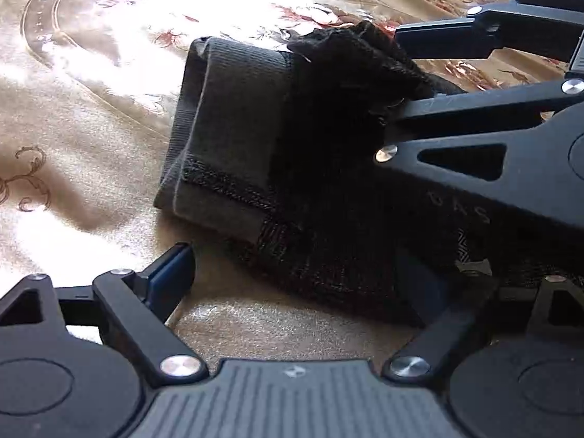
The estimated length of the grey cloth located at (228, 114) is 3.2 inches.
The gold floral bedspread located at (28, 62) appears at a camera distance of 8.5 inches.
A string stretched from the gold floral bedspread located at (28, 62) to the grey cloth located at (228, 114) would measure 6.5 inches.
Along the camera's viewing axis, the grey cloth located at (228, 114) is 6.6 inches out.
